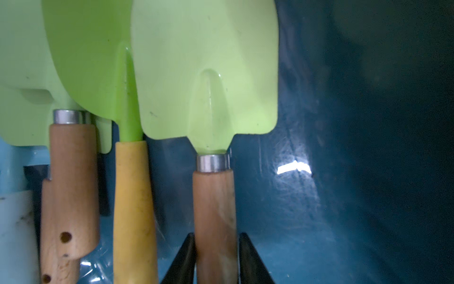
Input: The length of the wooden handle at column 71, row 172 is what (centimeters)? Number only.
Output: 8.0
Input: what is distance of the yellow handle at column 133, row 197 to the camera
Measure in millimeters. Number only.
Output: 91
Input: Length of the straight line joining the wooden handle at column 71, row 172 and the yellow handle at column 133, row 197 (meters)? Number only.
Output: 0.040
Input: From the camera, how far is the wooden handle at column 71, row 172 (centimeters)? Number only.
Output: 9.4
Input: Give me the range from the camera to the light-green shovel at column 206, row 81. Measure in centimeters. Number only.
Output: 8.0
